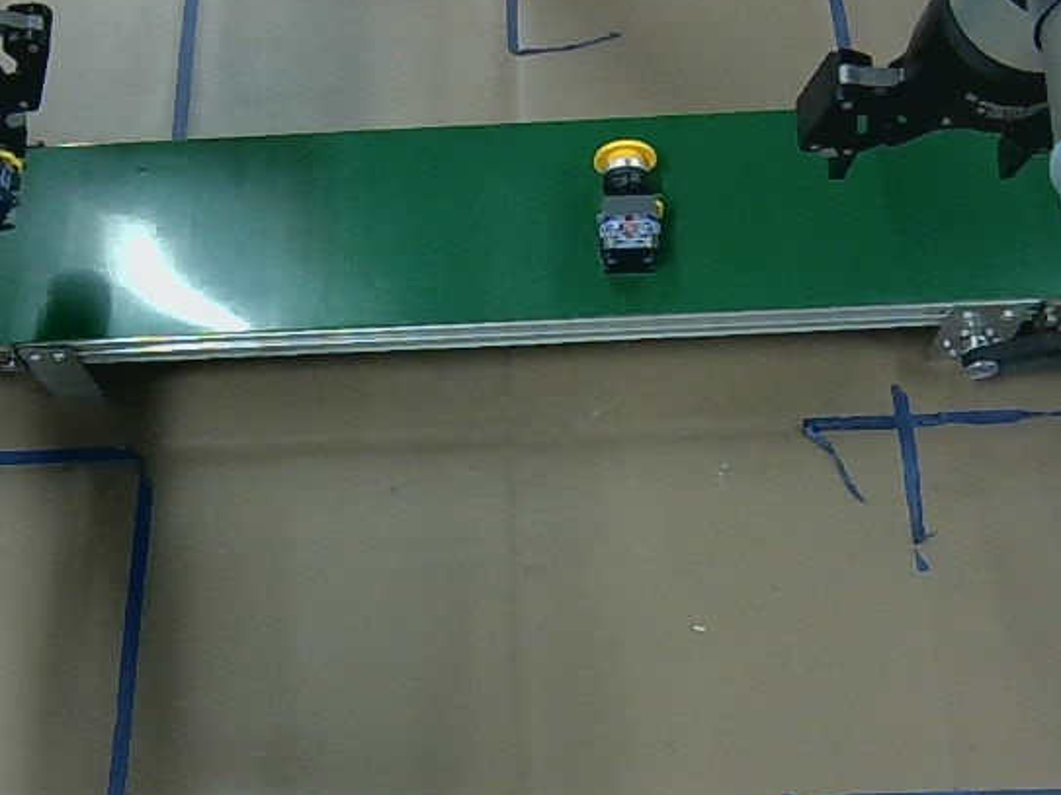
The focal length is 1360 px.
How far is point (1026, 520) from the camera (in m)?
0.843
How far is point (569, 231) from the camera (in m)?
0.869
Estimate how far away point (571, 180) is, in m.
0.884
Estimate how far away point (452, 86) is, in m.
1.004
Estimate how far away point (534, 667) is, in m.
0.824
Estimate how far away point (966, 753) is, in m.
0.787
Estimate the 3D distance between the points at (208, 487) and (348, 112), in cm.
30.3
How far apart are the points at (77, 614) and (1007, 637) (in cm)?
56.8
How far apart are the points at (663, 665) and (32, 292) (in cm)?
46.0
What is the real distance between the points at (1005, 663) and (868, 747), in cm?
9.8
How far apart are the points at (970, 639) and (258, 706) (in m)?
0.428
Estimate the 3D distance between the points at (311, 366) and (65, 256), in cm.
17.2
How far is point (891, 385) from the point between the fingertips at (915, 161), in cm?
18.2
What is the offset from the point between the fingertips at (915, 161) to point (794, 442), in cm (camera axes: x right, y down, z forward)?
-3.7, 15.2, 12.9
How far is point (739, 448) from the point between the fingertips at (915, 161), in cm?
21.4
